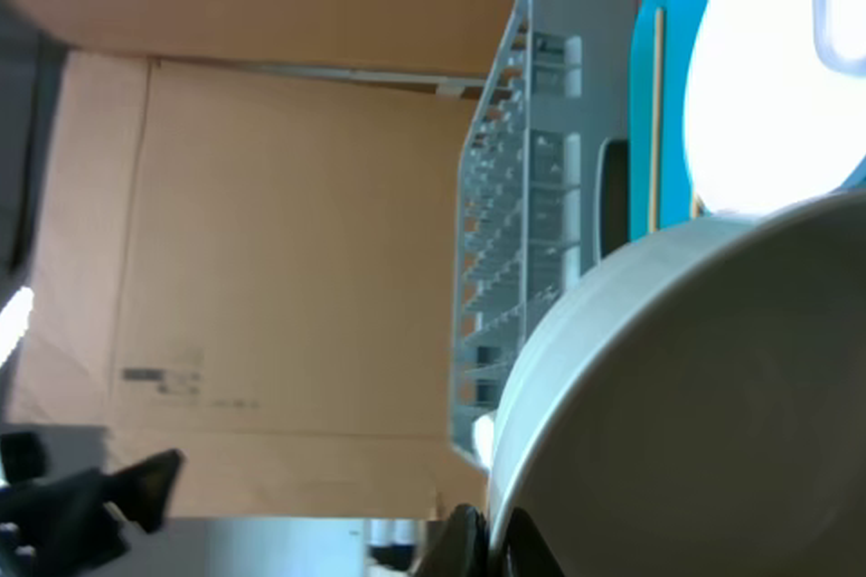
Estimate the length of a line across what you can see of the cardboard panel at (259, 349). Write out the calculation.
Real size ≈ 79.6 cm
Edges: (238, 513), (294, 79)
Size in the image = √((294 - 238)² + (513 - 79)²) = 438 px
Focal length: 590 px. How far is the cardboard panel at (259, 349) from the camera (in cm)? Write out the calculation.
Depth = focal length × real size / size in the image = 590 × 79.6 / 438 = 107.2 cm
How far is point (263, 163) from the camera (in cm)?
105.8
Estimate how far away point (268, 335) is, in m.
1.060
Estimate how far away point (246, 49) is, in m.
0.970
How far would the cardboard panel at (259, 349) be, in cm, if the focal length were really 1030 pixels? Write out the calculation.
Depth = focal length × real size / size in the image = 1030 × 79.6 / 438 = 187.2 cm
